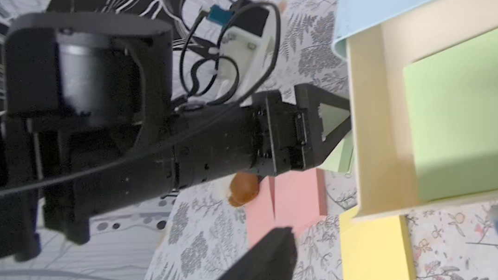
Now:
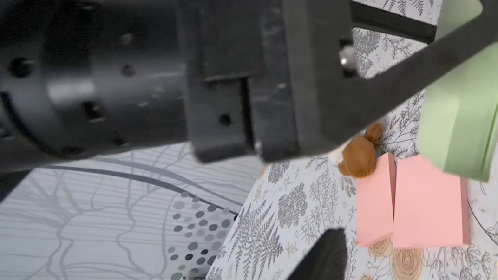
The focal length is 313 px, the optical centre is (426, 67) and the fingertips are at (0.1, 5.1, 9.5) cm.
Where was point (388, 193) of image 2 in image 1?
[269, 205]
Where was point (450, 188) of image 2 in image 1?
[310, 180]
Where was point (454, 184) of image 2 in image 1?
[312, 175]
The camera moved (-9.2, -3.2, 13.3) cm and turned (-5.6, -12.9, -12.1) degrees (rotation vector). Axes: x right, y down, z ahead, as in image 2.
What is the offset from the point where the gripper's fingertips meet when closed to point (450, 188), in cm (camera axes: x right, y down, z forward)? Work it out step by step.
Match in image 1: (310, 180)
Lens distortion: small
Without the rotation = (310, 180) rotated by (5.6, 12.9, 12.1) degrees = (371, 124)
Shift in x = 371 - 450 = -79 px
Pixels from centre = 371 - 426 = -55 px
Depth = (focal length * move right - pixels from centre * move ahead) / shift = (313 * (-9.2) - (-55) * 13.3) / (-79) = (-2879.6 - (-731.5)) / (-79) = -2148.1 / (-79) = 27.2 cm
Right of the camera ~ 2.1 cm
Down from the camera ~ 9.8 cm
Offset = (right, down, depth) - fingertips = (2.1, 9.8, 27.2) - (0.1, 5.1, 9.5) = (2.0, 4.7, 17.7) cm
Between the fingers? no
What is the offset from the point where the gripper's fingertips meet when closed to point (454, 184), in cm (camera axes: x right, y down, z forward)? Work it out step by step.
Match in image 1: (312, 175)
Lens distortion: small
Without the rotation = (312, 175) rotated by (5.6, 12.9, 12.1) degrees = (373, 120)
Shift in x = 373 - 454 = -81 px
Pixels from centre = 373 - 426 = -53 px
Depth = (focal length * move right - pixels from centre * move ahead) / shift = (313 * (-9.2) - (-53) * 13.3) / (-81) = (-2879.6 - (-704.9)) / (-81) = -2174.7 / (-81) = 26.8 cm
Right of the camera ~ 2.4 cm
Down from the camera ~ 9.4 cm
Offset = (right, down, depth) - fingertips = (2.4, 9.4, 26.8) - (0.1, 5.1, 9.5) = (2.3, 4.3, 17.3) cm
Between the fingers? no
